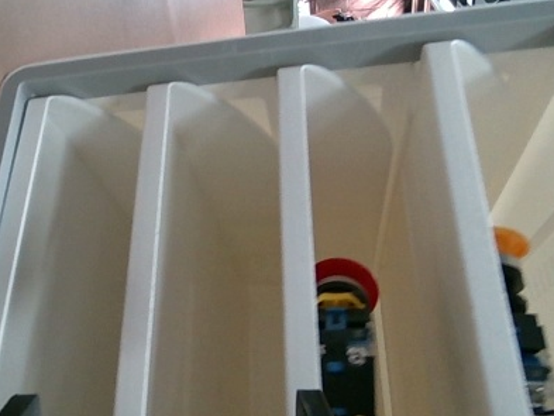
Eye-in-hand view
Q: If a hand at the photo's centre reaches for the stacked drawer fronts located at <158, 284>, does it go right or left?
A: left
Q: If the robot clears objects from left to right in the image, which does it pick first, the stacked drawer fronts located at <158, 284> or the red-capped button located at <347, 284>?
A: the stacked drawer fronts
